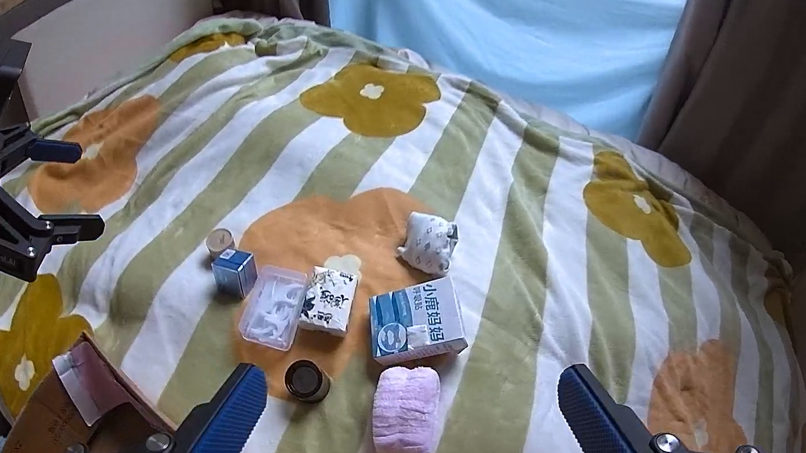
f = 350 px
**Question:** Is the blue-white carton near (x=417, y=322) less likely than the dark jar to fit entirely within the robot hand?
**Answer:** yes

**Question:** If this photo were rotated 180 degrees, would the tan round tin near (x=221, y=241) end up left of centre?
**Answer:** no

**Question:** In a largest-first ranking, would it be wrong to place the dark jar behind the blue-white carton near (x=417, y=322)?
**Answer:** no

